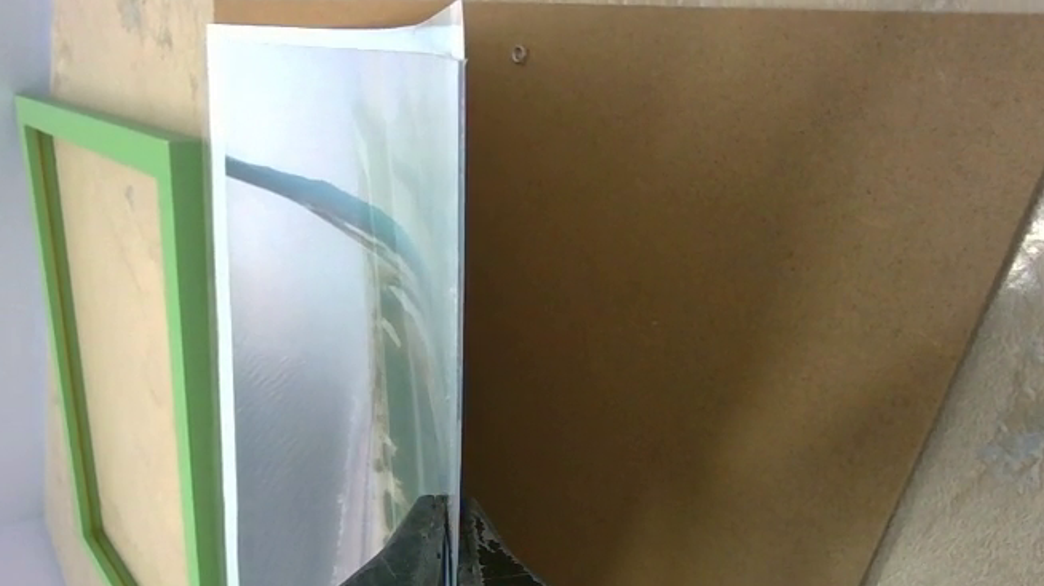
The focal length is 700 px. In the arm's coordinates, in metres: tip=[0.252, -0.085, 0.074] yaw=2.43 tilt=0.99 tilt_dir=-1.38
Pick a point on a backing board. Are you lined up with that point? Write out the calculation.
Backing board: at (730, 286)
Going straight down, the gripper lands at: (616, 453)
Error right in the picture ≈ 0.028 m
Error up in the picture ≈ 0.046 m
Picture right, in the arm's axes = (cos(yaw), sin(yaw)) = (cos(2.43), sin(2.43)) = (-0.757, 0.653)
Picture up, in the arm's axes = (-sin(yaw), cos(yaw)) = (-0.653, -0.757)
Move = error right * picture right + error up * picture up = 0.028 * (-0.757, 0.653) + 0.046 * (-0.653, -0.757) = (-0.051, -0.017) m
New position = tip + move = (0.252, -0.085) + (-0.051, -0.017) = (0.201, -0.102) m
Distance to move = sqrt((-0.051)^2 + (-0.017)^2) = 0.054 m
Lined up (within 0.02 m)? 0.054 >= 0.02, so no
